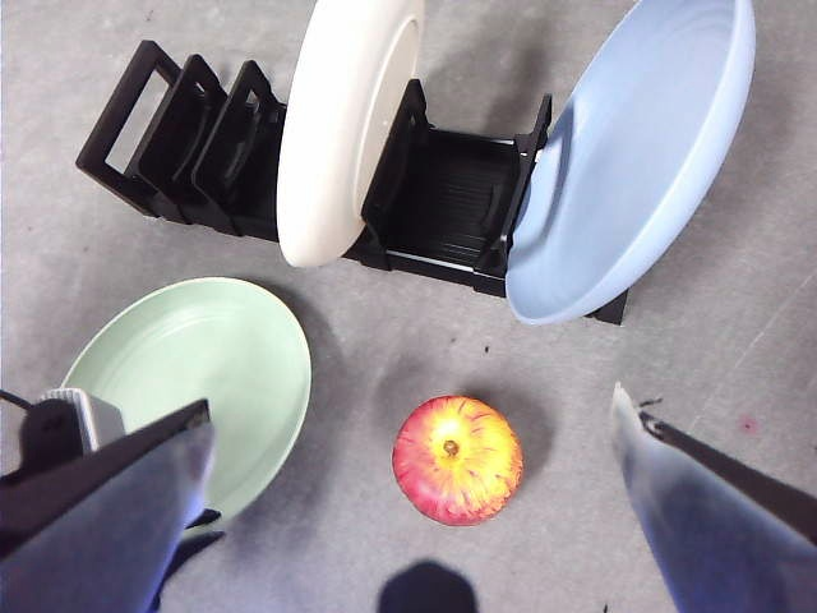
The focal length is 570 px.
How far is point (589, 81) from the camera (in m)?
0.38
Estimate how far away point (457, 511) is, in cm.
30.3
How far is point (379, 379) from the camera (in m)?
0.40
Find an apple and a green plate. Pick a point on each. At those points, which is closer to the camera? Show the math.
Apple: pixel (457, 452), depth ≈ 31.3 cm
Green plate: pixel (220, 341), depth ≈ 43.8 cm
Compare the depths: 31.3 < 43.8
Closer to the camera: apple
